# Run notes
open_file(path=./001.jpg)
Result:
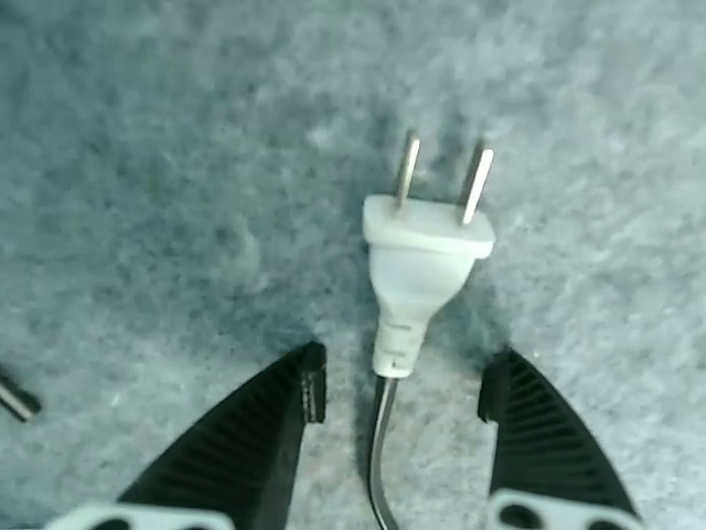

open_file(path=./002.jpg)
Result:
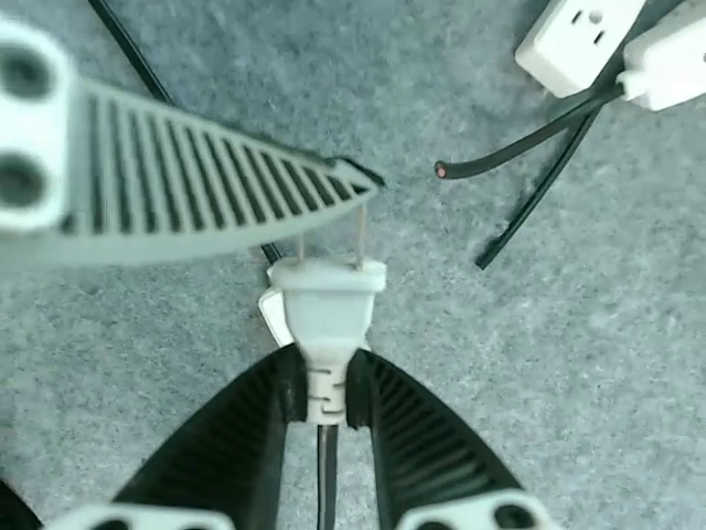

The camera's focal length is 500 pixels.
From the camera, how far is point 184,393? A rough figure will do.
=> 0.22 m
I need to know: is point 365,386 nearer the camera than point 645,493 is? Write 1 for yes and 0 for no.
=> 1
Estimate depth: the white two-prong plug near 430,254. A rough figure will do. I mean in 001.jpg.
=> 0.10 m
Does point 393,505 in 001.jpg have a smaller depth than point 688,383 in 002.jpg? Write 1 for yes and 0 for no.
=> 1
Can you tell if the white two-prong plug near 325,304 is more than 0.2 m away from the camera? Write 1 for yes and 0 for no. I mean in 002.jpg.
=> 0
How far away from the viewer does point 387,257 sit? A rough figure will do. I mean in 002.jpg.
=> 0.22 m
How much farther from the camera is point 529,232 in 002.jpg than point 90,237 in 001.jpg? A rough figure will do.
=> 0.12 m
